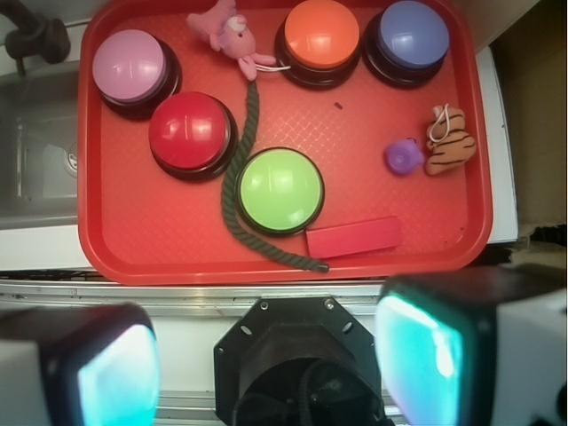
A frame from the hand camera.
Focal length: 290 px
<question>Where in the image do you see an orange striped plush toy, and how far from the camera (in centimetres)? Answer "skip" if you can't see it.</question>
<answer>(450, 143), 26.3 cm</answer>
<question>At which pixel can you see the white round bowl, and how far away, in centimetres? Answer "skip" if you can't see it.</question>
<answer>skip</answer>
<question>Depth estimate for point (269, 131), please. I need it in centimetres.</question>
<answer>29.1 cm</answer>
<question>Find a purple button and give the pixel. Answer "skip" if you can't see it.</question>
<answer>(413, 36)</answer>
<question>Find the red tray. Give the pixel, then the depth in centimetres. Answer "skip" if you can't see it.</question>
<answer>(223, 271), 27.9 cm</answer>
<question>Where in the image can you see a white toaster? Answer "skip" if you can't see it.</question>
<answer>skip</answer>
